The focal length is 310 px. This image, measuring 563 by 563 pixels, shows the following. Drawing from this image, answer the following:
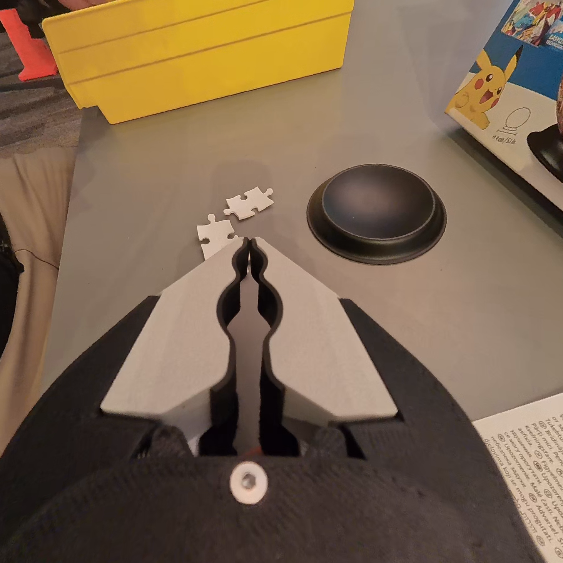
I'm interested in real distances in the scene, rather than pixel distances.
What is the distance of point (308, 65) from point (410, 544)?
0.382m

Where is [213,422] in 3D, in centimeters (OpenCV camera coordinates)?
(-1.7, 3.4, 7.6)

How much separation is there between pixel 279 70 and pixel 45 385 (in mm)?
348

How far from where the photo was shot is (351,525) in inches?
1.90

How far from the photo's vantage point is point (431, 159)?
250 mm

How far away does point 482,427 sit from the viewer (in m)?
0.153

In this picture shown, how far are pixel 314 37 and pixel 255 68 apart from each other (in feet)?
0.208

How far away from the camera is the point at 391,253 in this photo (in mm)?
201

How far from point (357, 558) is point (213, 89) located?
0.372 meters

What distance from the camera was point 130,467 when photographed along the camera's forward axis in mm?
50

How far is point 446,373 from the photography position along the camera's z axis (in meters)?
0.167

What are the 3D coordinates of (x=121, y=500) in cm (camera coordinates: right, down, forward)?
(-2.5, 3.3, 4.6)

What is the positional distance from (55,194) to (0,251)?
0.388 feet

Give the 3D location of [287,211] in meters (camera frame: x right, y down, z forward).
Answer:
(0.002, -0.053, 0.233)

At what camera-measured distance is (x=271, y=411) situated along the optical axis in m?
0.158

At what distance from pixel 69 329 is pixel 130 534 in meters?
0.189

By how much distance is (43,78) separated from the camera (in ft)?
6.646

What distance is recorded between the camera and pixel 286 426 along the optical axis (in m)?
0.077
